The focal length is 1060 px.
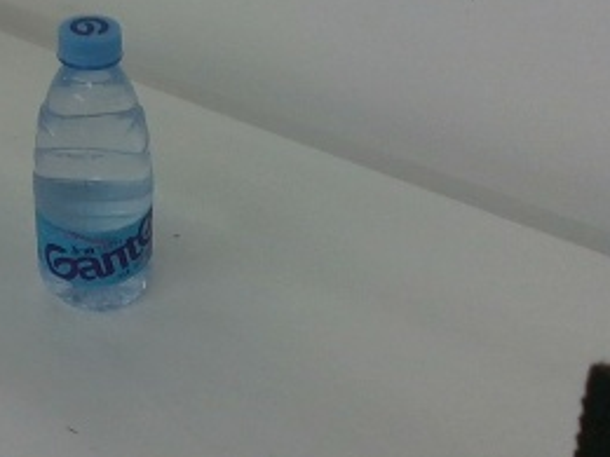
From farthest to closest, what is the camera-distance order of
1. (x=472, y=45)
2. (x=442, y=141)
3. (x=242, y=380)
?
(x=442, y=141) → (x=472, y=45) → (x=242, y=380)

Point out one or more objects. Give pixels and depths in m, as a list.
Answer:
- bottle (92, 167): 0.537 m

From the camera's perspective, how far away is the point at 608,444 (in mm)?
117

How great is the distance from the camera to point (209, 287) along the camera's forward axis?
2.053 feet

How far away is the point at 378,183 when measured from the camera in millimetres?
735

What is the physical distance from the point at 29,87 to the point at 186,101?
0.119 m

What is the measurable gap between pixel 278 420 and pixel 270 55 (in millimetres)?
323

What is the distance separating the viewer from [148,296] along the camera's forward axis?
2.007 ft

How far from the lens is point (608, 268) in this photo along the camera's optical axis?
2.277 feet

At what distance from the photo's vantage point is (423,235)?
0.695 m

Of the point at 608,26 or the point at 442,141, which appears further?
the point at 442,141

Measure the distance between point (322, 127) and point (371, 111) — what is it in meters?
0.044

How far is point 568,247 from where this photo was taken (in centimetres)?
70.7

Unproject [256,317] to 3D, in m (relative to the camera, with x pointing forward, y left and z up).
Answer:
(0.611, 0.027, -0.051)

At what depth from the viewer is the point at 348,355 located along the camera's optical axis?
59.7 centimetres

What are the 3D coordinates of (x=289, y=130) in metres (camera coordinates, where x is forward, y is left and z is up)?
(0.808, 0.011, 0.074)

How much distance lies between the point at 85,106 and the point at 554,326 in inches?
11.79

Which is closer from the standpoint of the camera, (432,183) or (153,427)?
(153,427)
